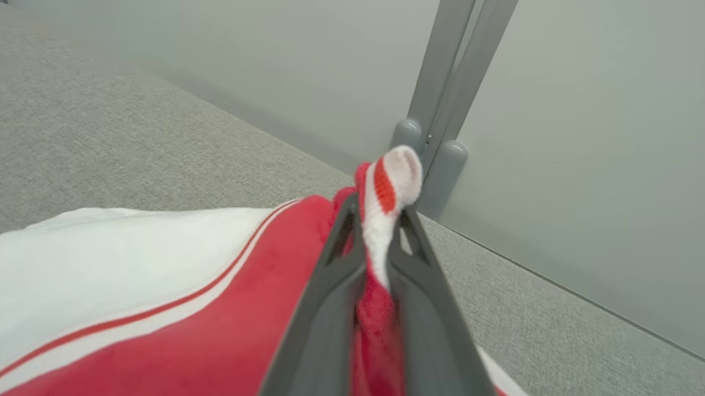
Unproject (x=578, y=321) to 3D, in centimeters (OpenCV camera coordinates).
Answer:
(14.5, 8.0, 26.3)

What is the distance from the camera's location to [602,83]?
16.36 inches

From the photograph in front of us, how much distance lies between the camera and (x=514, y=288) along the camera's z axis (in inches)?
10.69

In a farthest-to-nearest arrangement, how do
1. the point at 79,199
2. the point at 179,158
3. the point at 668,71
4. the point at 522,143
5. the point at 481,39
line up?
the point at 522,143
the point at 481,39
the point at 668,71
the point at 179,158
the point at 79,199

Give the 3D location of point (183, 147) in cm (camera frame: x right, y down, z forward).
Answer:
(-11.9, -3.6, 28.9)

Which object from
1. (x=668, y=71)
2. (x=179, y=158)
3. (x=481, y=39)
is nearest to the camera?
(x=179, y=158)

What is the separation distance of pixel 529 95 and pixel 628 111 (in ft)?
0.335

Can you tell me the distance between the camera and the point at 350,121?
62.2 centimetres

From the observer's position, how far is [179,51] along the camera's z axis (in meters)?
0.714

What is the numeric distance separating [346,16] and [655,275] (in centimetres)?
53.0

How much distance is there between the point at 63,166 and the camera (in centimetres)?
25.2

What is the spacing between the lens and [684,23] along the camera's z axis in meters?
0.348

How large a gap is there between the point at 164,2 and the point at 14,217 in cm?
56.6

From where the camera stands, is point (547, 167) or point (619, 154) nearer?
point (619, 154)

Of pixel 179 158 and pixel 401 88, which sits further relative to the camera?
pixel 401 88

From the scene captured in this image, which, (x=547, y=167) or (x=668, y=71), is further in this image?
(x=547, y=167)

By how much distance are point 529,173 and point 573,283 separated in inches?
7.91

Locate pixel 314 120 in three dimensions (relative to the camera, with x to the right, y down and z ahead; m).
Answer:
(-0.062, -0.126, 0.659)

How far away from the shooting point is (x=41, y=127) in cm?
27.2

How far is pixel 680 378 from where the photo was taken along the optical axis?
0.246 meters

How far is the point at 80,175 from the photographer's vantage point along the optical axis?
25.0 centimetres

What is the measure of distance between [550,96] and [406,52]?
0.589 ft

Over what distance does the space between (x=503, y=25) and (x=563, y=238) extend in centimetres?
30.8
